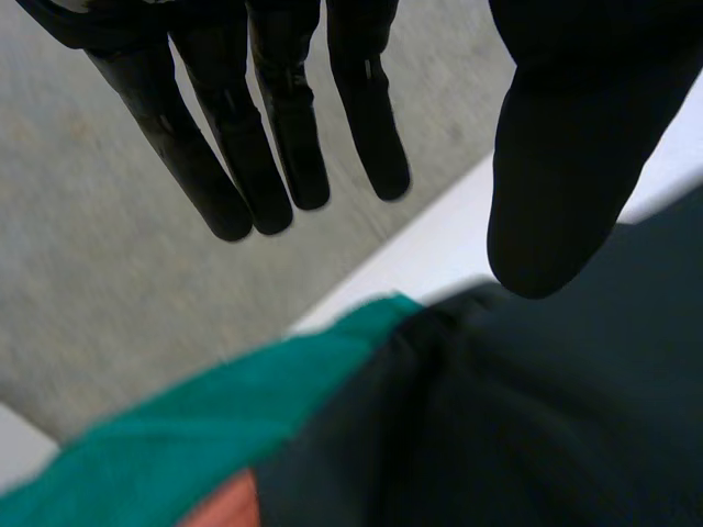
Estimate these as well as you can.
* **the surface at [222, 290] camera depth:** 696 mm.
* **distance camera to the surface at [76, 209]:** 604 mm.
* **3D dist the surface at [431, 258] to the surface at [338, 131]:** 260 mm.
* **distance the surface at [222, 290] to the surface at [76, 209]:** 235 mm.
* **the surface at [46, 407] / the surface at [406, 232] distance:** 618 mm.
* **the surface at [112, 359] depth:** 652 mm.
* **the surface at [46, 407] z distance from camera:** 631 mm.
